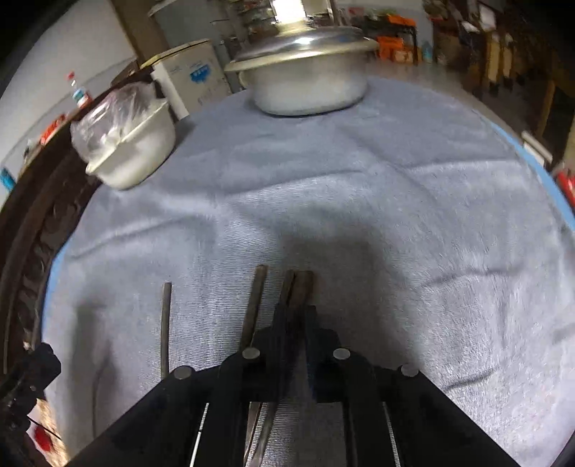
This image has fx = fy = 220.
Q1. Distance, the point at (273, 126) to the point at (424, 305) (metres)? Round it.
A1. 0.26 metres

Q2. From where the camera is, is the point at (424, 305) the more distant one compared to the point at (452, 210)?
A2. no

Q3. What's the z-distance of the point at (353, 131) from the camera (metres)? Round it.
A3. 0.21 metres

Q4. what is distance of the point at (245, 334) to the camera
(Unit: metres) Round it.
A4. 0.13 metres

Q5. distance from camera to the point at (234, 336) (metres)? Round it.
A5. 0.13 metres

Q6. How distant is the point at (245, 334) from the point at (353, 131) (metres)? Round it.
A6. 0.22 metres

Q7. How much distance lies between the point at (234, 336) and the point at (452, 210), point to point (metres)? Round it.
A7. 0.18 metres

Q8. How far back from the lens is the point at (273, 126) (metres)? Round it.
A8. 0.25 metres

